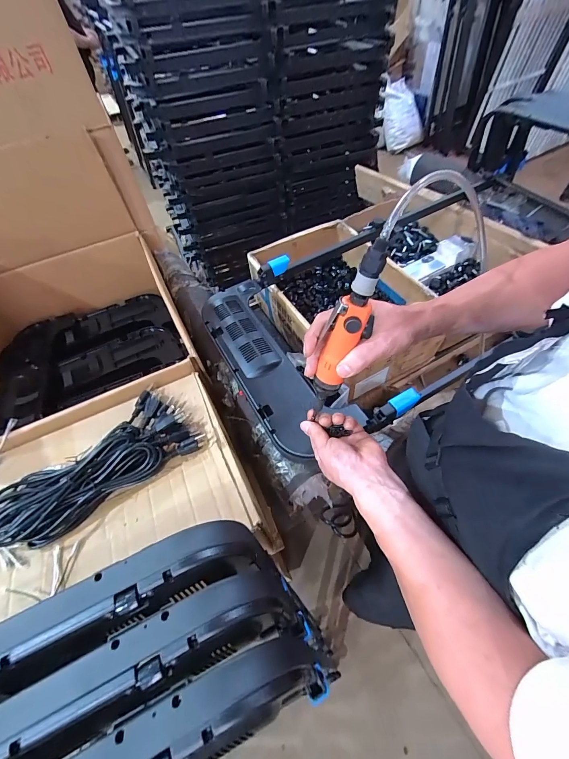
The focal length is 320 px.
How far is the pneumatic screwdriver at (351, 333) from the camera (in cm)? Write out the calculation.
Opposite edges: (384, 237), (314, 415)
True size parallel to the image plane ≈ 23.4 cm
Apparent size = √((384 - 314)² + (415 - 237)²) = 191 px
Depth = focal length · true size / apparent size = 320 · 23.4 / 191 = 39.2 cm
